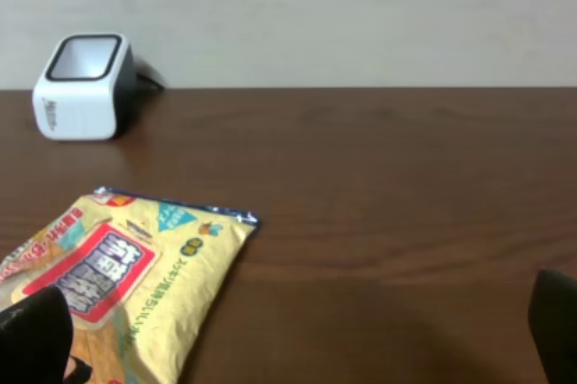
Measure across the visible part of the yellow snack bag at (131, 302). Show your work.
Real span ≈ 11.6 cm
Edge pixels: (18, 247), (196, 334)
Span in the image = √((196 - 18)² + (334 - 247)²) = 198 px
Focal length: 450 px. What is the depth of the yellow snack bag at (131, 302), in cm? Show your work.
Distance from the camera = focal length · real span / span in the image = 450 · 11.6 / 198 = 26.4 cm
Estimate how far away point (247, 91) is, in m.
0.60
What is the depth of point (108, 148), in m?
0.48
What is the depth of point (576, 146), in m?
0.47
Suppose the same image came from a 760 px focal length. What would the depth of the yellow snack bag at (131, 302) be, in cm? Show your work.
Distance from the camera = focal length · real span / span in the image = 760 · 11.6 / 198 = 44.5 cm
